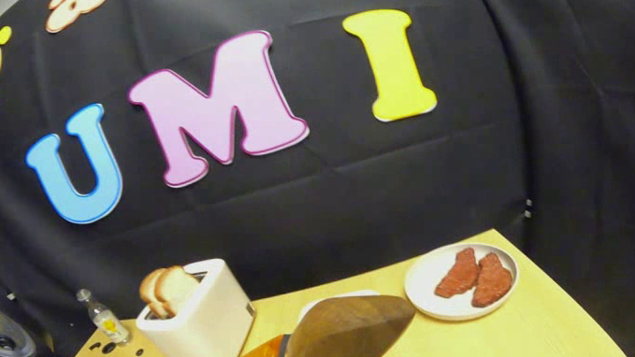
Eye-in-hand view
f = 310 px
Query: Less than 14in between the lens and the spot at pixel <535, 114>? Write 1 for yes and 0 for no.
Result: 0
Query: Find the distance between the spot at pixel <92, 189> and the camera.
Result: Close to 616mm.
